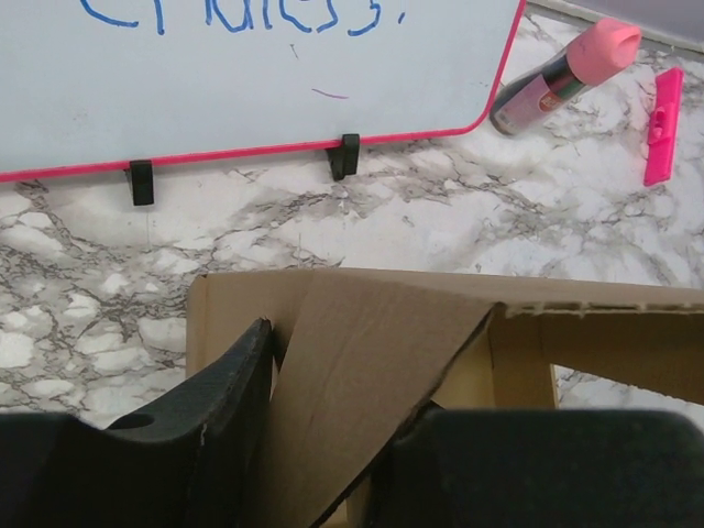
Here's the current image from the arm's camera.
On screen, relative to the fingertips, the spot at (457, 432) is lower.
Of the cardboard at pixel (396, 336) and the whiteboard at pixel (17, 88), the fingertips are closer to the cardboard.
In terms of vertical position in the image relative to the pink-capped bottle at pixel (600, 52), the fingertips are further down.
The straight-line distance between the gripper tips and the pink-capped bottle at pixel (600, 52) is 34.7 cm.
